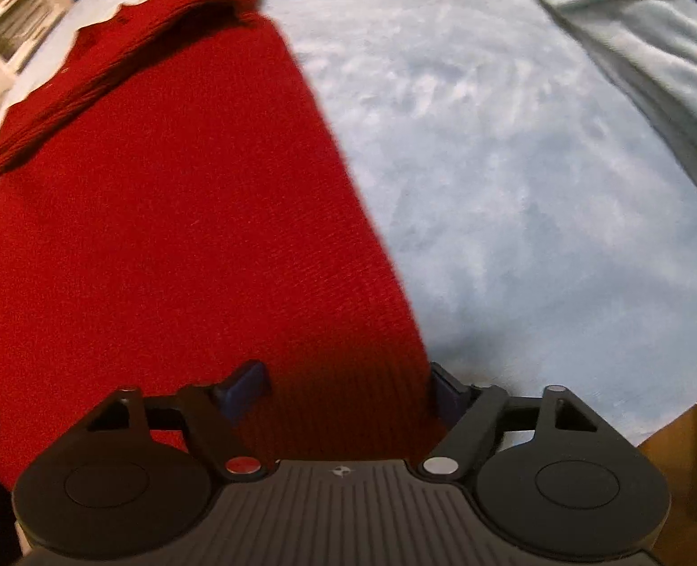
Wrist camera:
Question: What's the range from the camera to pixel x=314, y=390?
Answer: About 13.4 centimetres

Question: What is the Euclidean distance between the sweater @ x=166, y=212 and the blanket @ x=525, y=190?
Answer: About 20.3 centimetres

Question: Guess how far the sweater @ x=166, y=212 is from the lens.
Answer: About 17.2 centimetres

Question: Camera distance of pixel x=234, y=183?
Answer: About 17.3 centimetres

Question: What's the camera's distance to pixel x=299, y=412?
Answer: About 13.2 centimetres

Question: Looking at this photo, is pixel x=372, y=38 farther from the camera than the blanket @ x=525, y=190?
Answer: Yes

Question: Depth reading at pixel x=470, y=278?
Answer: About 15.4 centimetres

